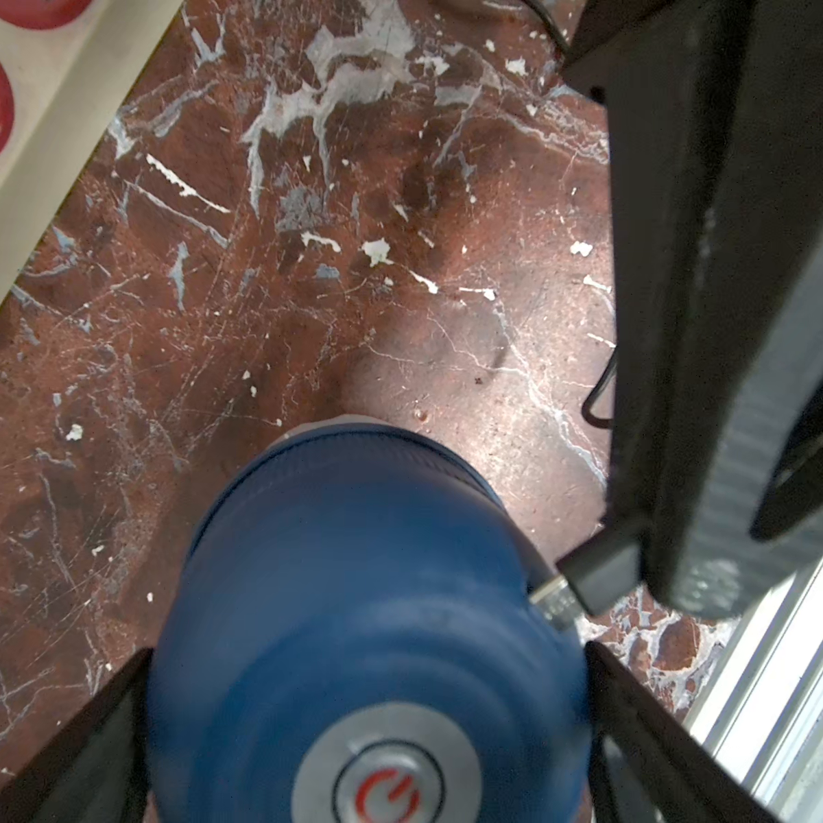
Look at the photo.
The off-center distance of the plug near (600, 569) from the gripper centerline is 37 mm right.
